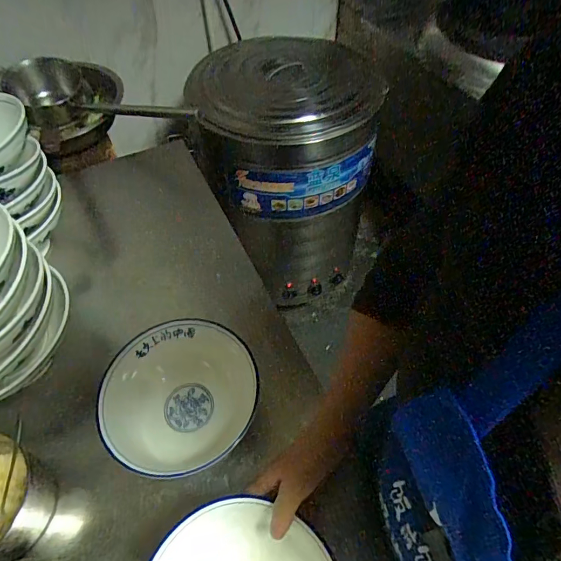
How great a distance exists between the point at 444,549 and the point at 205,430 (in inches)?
12.98

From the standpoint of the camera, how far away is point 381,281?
159.6 centimetres

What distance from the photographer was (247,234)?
109.1 centimetres

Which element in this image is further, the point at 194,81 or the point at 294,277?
the point at 294,277

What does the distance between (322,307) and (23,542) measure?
120.1 centimetres

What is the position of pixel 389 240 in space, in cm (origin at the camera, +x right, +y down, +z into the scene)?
(41.9, -15.2, 151.9)

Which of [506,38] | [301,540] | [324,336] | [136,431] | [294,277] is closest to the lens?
[301,540]

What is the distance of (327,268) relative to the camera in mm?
1343

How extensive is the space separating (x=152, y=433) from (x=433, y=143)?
1189 mm

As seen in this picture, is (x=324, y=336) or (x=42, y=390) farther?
(x=324, y=336)

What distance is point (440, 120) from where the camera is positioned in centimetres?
121.5

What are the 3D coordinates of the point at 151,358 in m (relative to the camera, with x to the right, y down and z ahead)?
(-0.179, 0.108, 0.550)

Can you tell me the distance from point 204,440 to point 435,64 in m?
1.105

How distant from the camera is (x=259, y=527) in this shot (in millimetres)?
448

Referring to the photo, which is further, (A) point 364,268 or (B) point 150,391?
(A) point 364,268

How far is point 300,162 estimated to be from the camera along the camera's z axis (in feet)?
3.035

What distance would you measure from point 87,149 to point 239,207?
0.394 metres

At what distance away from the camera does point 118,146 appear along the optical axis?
140.2cm

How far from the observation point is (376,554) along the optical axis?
0.473 metres

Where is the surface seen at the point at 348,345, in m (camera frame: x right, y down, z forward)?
(0.254, 0.242, 1.472)

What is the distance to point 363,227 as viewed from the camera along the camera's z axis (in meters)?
1.430

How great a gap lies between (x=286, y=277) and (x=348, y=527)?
2.866 ft

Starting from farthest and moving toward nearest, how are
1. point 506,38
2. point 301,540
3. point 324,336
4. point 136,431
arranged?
point 324,336, point 506,38, point 136,431, point 301,540
